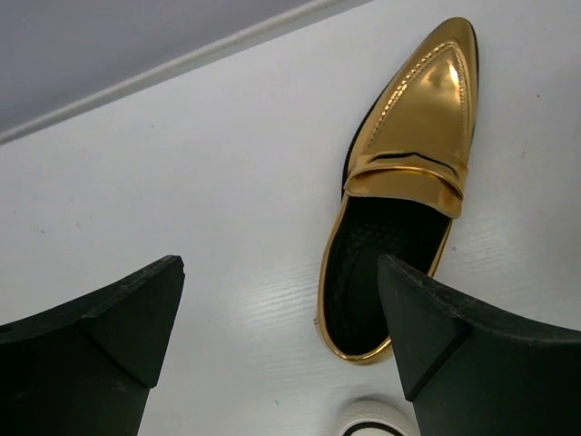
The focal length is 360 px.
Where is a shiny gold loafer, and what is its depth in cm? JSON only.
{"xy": [406, 163], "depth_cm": 24.9}
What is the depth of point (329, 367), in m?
0.315
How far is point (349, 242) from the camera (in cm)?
26.3
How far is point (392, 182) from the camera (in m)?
0.246
